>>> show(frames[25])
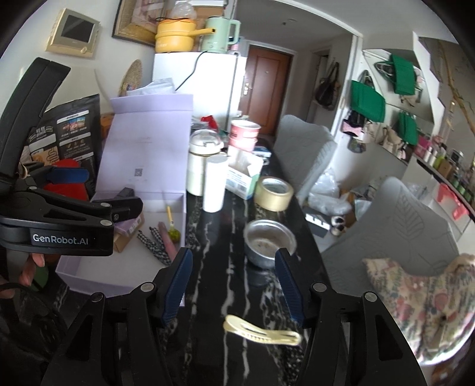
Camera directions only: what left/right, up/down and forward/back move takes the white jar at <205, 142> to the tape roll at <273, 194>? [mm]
161 mm to the right / 113 mm down / 66 mm forward
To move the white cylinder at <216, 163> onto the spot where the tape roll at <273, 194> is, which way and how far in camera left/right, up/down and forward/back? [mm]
132 mm to the right / 58 mm down / 88 mm forward
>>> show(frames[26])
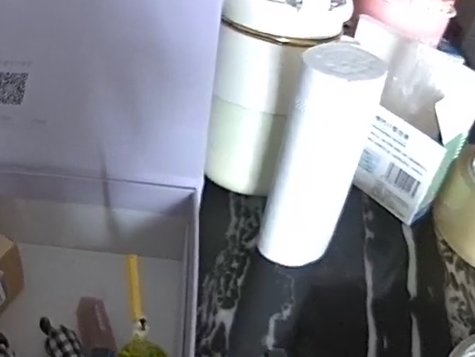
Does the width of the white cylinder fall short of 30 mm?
no
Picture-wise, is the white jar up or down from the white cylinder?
up
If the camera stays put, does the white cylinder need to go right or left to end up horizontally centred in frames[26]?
left
